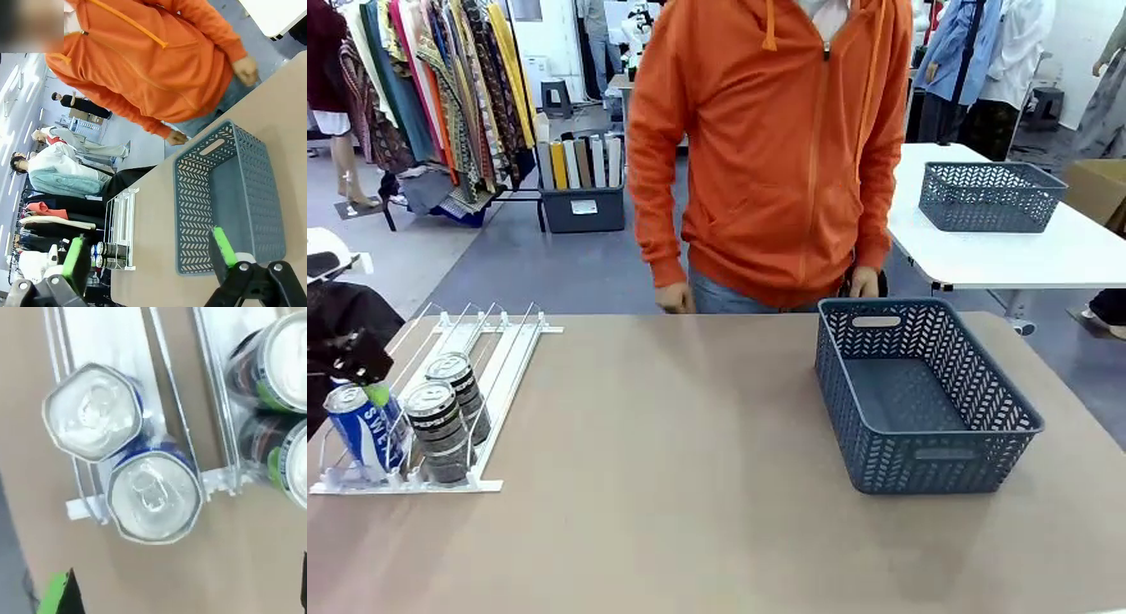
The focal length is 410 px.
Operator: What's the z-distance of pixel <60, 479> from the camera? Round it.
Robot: 36 centimeters
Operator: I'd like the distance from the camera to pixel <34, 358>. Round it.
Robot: 35 centimeters
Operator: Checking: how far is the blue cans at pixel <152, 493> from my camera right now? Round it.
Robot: 21 centimeters
